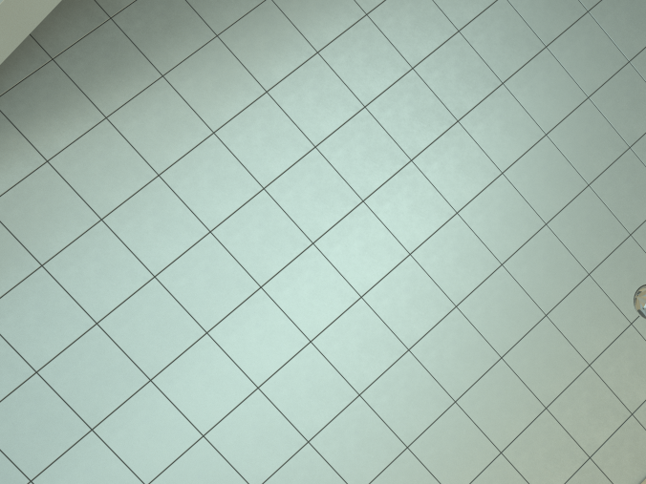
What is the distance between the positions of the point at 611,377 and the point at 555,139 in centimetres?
121

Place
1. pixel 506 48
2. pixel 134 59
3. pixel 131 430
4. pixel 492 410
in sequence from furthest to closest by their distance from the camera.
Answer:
pixel 506 48 > pixel 134 59 > pixel 492 410 > pixel 131 430

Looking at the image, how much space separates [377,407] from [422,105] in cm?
148

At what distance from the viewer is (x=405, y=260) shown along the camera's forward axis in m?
3.96

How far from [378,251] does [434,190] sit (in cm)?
42

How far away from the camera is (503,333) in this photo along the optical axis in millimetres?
3899

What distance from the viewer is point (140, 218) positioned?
382cm

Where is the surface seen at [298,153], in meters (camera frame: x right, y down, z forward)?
(-0.10, -0.38, 4.07)

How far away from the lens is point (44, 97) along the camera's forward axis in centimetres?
396

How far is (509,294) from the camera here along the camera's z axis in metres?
3.98

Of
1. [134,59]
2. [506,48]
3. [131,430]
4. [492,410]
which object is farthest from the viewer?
[506,48]

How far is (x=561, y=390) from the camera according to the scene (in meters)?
3.84

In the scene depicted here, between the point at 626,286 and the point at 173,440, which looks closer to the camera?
the point at 173,440

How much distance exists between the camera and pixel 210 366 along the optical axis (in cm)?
361

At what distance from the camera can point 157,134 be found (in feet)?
13.1

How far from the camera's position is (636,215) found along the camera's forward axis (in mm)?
4262

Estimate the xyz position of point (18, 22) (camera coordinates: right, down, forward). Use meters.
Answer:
(-1.15, -0.77, 3.63)

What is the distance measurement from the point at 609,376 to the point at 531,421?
0.48 metres

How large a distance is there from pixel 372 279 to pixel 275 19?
1270 mm

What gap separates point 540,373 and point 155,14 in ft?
7.75

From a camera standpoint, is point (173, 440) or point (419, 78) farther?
point (419, 78)

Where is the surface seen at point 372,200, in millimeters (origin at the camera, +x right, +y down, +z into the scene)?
(231, -177, 4040)
